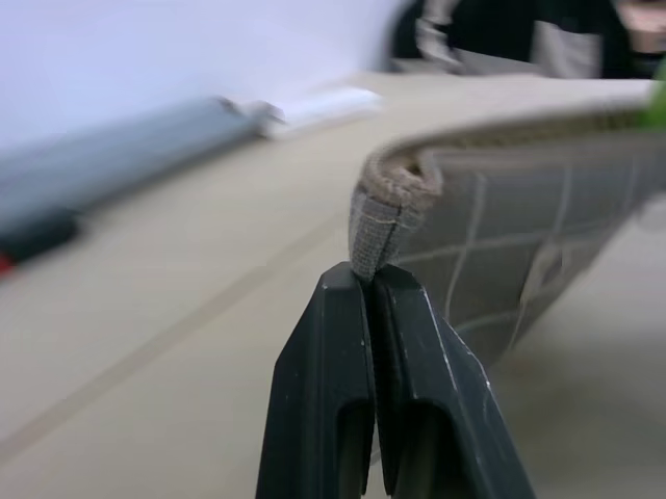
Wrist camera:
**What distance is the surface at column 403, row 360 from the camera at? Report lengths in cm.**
6 cm.

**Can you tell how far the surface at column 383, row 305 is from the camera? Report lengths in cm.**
7 cm.

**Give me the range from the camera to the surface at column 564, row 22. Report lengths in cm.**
86 cm.

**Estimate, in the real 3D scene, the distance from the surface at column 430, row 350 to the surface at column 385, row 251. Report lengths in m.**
0.02 m.

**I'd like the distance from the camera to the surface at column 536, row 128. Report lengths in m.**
0.12 m.

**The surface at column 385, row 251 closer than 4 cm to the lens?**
No.

